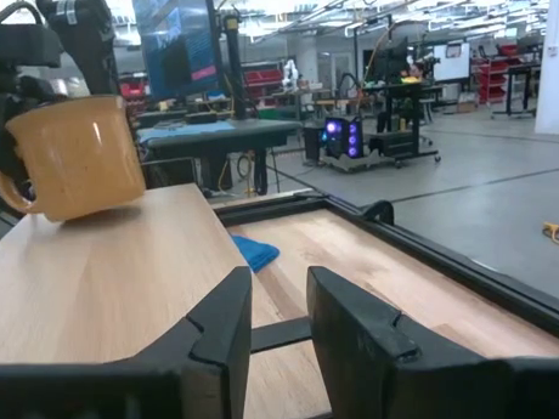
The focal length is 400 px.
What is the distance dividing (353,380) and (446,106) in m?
6.977

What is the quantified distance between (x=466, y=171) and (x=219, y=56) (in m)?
3.797

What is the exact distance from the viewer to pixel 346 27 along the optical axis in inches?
206.81

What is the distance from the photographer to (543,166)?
4125mm

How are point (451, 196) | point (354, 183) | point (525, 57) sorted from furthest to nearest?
point (525, 57) → point (354, 183) → point (451, 196)

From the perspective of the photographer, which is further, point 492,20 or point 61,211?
point 492,20

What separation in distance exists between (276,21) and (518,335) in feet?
17.350

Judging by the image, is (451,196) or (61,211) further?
(451,196)

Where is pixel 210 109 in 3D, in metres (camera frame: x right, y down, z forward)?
(-0.273, -0.392, 1.534)

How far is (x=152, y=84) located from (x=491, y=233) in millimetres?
2446

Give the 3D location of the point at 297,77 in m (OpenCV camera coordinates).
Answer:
(0.214, -1.721, 5.170)

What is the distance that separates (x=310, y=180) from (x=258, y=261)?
12.684 ft

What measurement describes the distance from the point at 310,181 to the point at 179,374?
4.348 metres

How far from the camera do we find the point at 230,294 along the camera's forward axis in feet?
0.279

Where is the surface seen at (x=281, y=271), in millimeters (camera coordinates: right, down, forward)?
(1, 89, 570)

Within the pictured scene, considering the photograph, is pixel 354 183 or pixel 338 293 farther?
pixel 354 183

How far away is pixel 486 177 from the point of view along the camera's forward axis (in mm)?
3924

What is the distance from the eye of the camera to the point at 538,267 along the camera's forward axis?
7.646 feet

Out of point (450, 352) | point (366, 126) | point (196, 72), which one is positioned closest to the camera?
point (450, 352)

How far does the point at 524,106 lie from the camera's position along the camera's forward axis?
615.1cm

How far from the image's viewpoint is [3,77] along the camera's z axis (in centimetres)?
32.8

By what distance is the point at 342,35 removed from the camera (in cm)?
523.9

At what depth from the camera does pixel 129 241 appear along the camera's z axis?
0.303m
